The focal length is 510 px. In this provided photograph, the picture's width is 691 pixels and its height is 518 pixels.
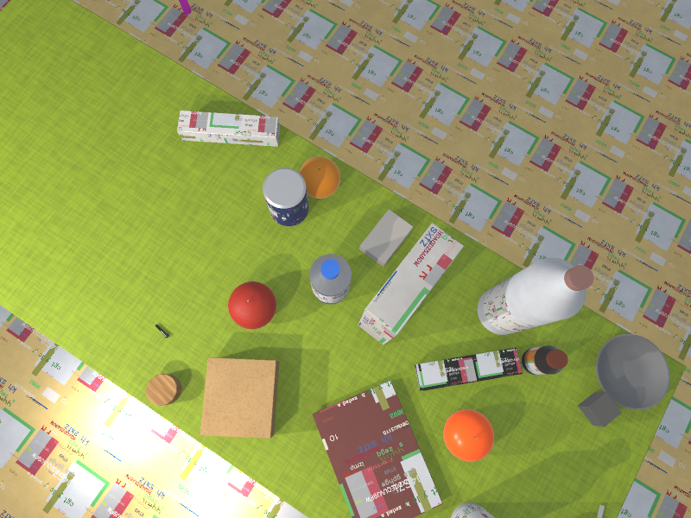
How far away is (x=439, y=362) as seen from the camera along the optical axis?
2.853 ft

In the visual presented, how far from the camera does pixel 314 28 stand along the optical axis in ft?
6.10

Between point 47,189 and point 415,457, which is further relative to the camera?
point 47,189

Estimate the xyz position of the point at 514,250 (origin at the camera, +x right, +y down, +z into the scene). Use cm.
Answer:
(55.8, -2.7, 167.7)

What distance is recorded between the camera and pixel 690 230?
170.8 centimetres

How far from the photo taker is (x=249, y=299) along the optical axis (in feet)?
2.79

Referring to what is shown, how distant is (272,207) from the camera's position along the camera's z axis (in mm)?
871

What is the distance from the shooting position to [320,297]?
2.874ft

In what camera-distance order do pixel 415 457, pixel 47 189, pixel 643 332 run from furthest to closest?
pixel 643 332, pixel 47 189, pixel 415 457

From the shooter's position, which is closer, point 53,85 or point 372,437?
point 372,437

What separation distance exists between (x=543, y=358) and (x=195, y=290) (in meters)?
0.61

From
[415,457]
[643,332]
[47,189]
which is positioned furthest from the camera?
[643,332]

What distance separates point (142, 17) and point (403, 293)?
168.0cm

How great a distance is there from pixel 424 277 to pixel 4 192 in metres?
0.81

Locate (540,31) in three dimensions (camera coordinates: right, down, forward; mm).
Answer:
(721, -842, 1878)

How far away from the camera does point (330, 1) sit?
188.7cm

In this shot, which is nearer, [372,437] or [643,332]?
[372,437]

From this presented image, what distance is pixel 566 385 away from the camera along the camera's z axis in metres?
0.90

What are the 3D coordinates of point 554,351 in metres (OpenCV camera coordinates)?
(0.337, 0.149, 0.817)

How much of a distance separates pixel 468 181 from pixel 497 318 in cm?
97.6

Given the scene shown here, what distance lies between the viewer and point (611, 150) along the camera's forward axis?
177.1 centimetres

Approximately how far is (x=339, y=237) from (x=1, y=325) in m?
1.25

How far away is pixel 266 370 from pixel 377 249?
289mm
